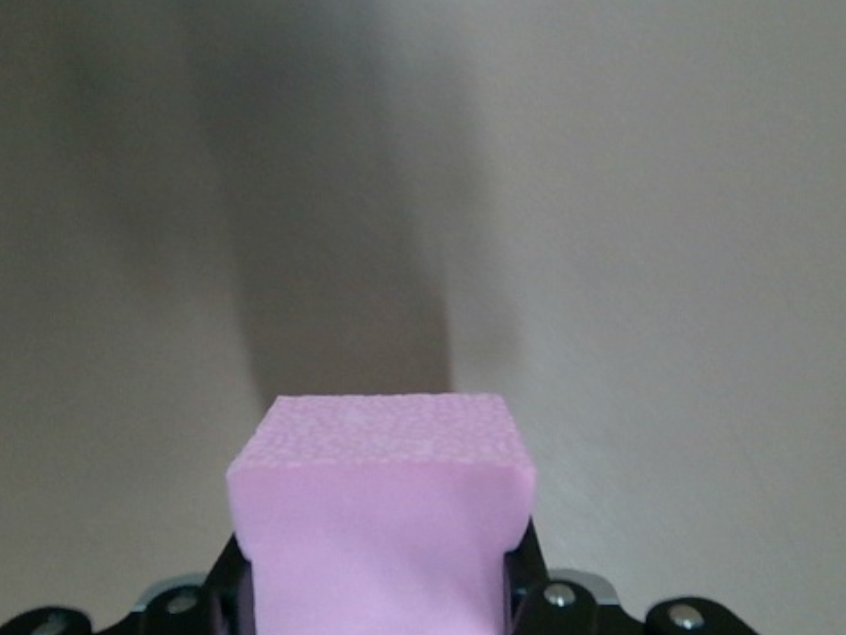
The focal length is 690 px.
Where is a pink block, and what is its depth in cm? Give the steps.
Location: (381, 507)
Edges: (243, 549), (511, 549)
Apparent size = 511 - 243 = 268 px
Physical size ~ 5.2 cm
Distance from the camera = focal length * physical size / apparent size = 690 * 5.2 / 268 = 13.4 cm
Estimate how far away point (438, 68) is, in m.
0.239
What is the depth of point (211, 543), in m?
0.244
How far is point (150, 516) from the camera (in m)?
0.243
